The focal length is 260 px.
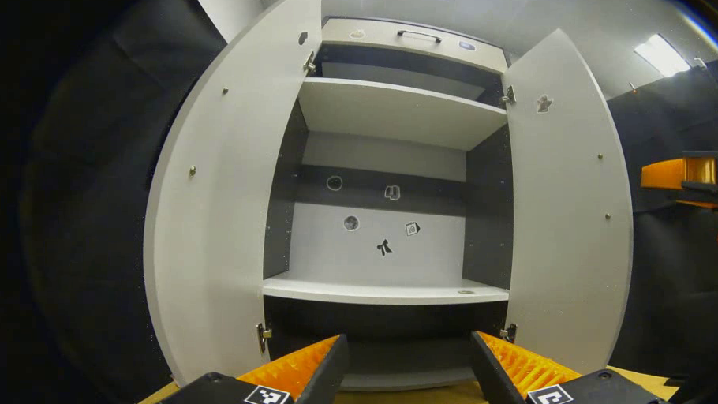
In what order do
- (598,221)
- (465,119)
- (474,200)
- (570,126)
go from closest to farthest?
1. (598,221)
2. (570,126)
3. (465,119)
4. (474,200)

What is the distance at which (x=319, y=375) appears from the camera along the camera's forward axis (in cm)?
9.0

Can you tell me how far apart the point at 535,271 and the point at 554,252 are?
0.197ft

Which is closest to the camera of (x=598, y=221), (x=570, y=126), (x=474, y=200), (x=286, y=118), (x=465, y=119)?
(x=598, y=221)

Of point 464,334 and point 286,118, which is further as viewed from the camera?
point 464,334

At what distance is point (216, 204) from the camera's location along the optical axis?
23.4 cm

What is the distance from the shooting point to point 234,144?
0.258m

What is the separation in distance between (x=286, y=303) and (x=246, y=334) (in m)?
0.326

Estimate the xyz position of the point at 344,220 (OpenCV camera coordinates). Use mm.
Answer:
(-39, 54, 669)

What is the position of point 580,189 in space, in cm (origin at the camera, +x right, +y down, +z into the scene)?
(31.3, -3.1, 26.7)

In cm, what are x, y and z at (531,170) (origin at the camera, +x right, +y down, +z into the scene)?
(31.2, -7.5, 39.3)

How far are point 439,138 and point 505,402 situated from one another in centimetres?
69.9

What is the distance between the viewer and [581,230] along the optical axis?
256 mm

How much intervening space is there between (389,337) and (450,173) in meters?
0.560

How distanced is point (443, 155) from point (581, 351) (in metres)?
0.663

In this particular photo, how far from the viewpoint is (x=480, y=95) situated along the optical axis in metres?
0.639

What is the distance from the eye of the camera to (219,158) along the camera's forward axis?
22.9 cm

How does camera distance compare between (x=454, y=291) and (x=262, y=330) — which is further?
(x=454, y=291)

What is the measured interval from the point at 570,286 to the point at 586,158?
22.1 centimetres

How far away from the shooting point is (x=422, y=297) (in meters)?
0.381

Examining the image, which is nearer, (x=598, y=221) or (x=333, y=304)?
(x=598, y=221)

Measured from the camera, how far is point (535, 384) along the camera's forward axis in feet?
0.190

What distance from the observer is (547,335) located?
266 mm
